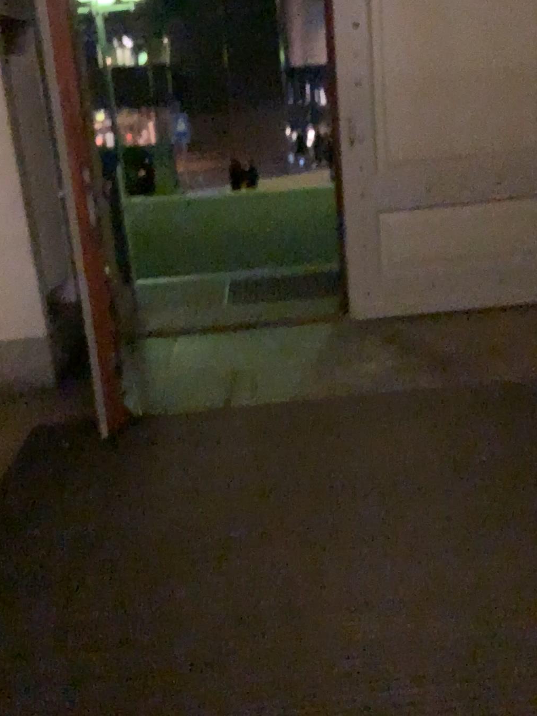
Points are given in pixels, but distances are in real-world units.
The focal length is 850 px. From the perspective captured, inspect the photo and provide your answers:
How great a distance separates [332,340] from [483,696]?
9.61 feet

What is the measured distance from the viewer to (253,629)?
2.44 m

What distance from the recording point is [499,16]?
15.0 feet

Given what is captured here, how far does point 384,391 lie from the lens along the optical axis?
4073 millimetres

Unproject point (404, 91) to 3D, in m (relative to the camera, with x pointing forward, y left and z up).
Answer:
(4.68, -0.76, 1.50)

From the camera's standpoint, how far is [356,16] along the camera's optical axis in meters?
4.58

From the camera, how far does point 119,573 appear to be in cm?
277

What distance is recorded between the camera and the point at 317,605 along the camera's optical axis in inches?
99.0

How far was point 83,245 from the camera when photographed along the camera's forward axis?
3.47 meters

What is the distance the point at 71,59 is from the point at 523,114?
2.65 meters

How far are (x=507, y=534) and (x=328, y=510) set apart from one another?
62 cm

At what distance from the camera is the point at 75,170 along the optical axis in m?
3.41

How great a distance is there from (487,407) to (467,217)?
1.56 metres

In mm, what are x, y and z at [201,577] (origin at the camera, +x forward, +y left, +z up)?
(2709, 206, -687)

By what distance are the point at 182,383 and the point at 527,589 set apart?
2317mm

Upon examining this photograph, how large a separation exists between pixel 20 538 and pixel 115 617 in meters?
0.67

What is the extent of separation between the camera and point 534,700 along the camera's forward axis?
207 cm

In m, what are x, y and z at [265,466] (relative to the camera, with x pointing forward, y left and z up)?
(3.42, 0.01, -0.43)
